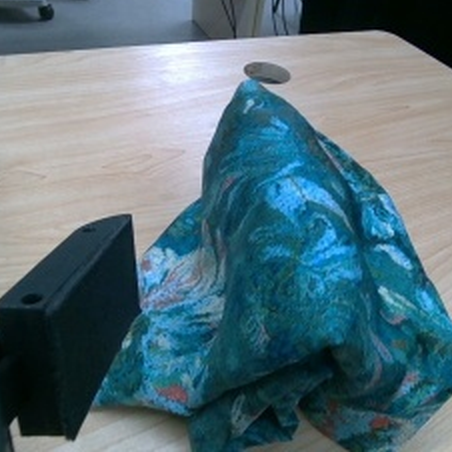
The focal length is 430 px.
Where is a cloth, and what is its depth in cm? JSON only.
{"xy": [291, 273], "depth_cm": 12.7}
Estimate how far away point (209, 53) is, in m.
0.46
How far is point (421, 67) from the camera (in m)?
0.52
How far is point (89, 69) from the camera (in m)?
0.40
